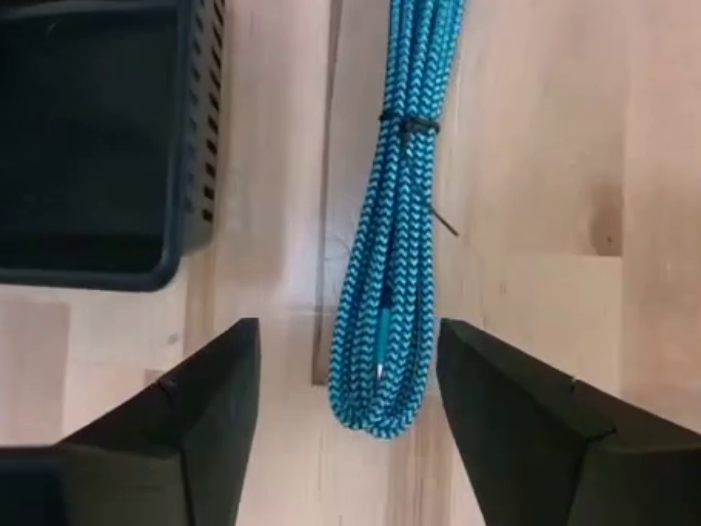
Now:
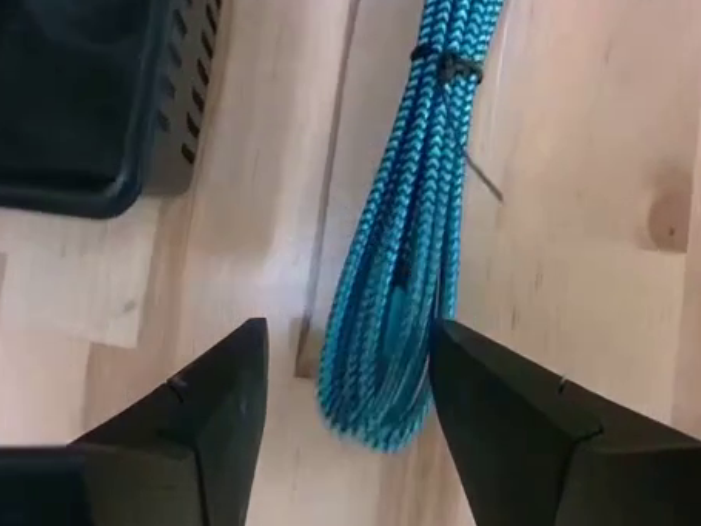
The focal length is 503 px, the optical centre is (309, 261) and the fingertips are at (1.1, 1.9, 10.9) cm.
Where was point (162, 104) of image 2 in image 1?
[187, 191]
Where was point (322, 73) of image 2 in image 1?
[309, 132]
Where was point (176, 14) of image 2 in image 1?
[190, 119]
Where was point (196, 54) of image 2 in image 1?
[205, 136]
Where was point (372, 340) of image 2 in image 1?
[367, 352]
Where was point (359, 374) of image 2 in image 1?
[360, 380]
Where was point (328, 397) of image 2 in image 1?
[339, 399]
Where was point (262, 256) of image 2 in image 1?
[275, 285]
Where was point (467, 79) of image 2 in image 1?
[426, 134]
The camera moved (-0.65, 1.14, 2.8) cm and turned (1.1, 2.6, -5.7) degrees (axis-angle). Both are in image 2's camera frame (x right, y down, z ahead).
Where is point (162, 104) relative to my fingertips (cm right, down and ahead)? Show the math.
In image 1: (187, 191)
Lens distortion: small
With the camera's turn undone = (187, 191) rotated by (-1.1, -2.6, 5.7) degrees = (170, 187)
Disparity in y = 187 - 104 = 83 px
Pixels from centre = 187 - 261 = -74 px
Depth = (focal length * move down - pixels from centre * move ahead) / disparity = (503 * 1.14 - (-74) * 2.8) / 83 = (573.42 - (-207.2)) / 83 = 780.62 / 83 = 9.4 cm
Right of the camera = (x - centre x) * depth / focal length = (162 - 309) * 9.4 / 503 = -2.7 cm
Down from the camera = (y - centre y) * depth / focal length = (104 - 261) * 9.4 / 503 = -2.9 cm
From the fingertips = (right, down, depth) - fingertips = (-2.7, -2.9, 9.4) - (1.1, 1.9, 10.9) = (-3.8, -4.8, -1.5) cm
Between the fingers? no
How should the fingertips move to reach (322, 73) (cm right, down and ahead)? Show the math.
In image 1: (309, 132)
Lens distortion: small
With the camera's turn undone = (309, 132) rotated by (-1.1, -2.6, 5.7) degrees = (299, 142)
Disparity in y = 142 - 73 = 69 px
Pixels from centre = 142 - 261 = -119 px
Depth = (focal length * move down - pixels from centre * move ahead) / disparity = (503 * 1.14 - (-119) * 2.8) / 69 = (573.42 - (-333.2)) / 69 = 906.62 / 69 = 13.1 cm
Right of the camera = (x - centre x) * depth / focal length = (322 - 309) * 13.1 / 503 = 0.3 cm
Down from the camera = (y - centre y) * depth / focal length = (73 - 261) * 13.1 / 503 = -4.9 cm
From the fingertips = (right, down, depth) - fingertips = (0.3, -4.9, 13.1) - (1.1, 1.9, 10.9) = (-0.8, -6.8, 2.2) cm
Between the fingers? no
